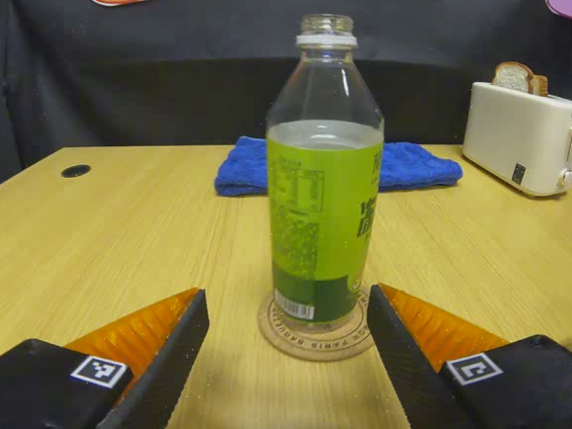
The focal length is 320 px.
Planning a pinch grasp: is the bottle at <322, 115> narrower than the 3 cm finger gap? No.
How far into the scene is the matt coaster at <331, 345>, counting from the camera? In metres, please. Approximately 0.157 m.
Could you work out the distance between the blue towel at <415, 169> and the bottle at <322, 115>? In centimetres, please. Approximately 30.1 cm.
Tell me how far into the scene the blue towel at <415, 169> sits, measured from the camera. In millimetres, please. Approximately 385 mm.
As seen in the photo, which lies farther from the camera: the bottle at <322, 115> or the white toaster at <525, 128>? The white toaster.
